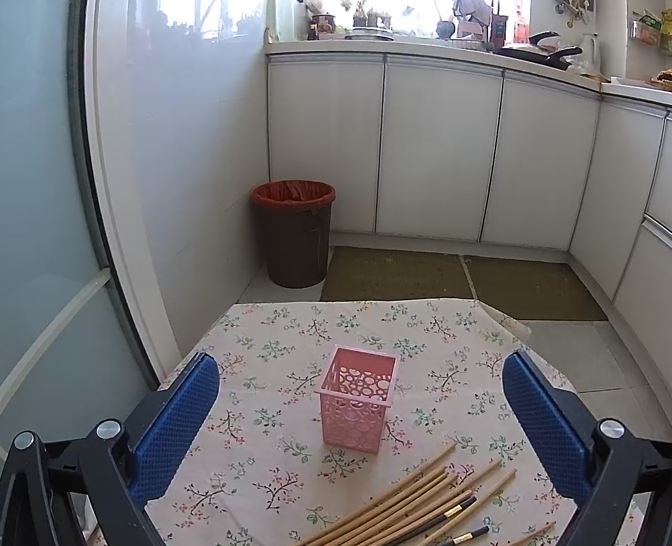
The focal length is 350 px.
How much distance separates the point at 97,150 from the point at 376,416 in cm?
41.6

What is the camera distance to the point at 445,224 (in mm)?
1245

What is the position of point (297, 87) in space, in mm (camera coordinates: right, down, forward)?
(-139, -624, 1064)

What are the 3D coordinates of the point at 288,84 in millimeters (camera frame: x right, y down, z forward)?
(-173, -638, 1061)

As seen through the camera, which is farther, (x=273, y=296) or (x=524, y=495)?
(x=273, y=296)

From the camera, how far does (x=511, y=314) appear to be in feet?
3.297

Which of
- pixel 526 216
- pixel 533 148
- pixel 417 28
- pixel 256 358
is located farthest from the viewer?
pixel 417 28

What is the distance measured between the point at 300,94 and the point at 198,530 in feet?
3.890

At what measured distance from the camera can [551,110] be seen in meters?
0.949

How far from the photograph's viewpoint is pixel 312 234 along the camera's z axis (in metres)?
1.060

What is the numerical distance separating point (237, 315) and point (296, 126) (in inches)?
31.23

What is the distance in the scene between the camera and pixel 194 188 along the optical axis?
75.6 cm

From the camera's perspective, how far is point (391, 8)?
4.374ft

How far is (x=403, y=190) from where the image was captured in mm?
1201

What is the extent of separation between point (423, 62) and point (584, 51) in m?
0.959

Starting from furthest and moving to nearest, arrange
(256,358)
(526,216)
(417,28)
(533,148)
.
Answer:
(417,28)
(526,216)
(533,148)
(256,358)

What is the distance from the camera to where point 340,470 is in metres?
0.354

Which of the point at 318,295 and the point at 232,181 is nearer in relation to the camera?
the point at 232,181

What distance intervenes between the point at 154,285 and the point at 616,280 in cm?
123.1

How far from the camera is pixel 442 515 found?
291mm

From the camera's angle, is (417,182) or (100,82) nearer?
(100,82)

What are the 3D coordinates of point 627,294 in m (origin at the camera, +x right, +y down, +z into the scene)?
(0.890, 0.077, 0.799)

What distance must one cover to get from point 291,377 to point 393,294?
2.239 ft
